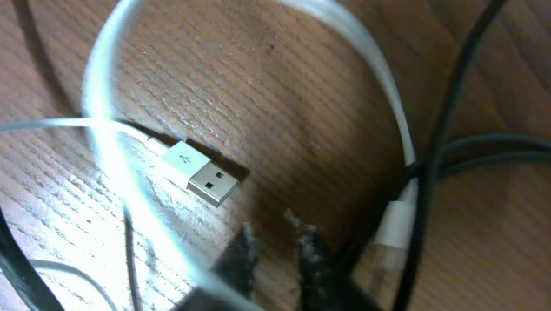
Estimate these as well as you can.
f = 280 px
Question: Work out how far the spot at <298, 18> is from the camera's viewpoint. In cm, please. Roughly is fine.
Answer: Approx. 10 cm

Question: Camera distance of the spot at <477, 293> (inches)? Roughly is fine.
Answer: Approx. 5 in

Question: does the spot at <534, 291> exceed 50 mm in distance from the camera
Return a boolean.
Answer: True

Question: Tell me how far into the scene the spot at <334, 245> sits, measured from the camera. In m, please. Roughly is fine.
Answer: Approx. 0.11 m

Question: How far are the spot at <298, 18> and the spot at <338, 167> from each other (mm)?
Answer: Approx. 56 mm

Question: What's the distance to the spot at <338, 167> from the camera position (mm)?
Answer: Approx. 107 mm

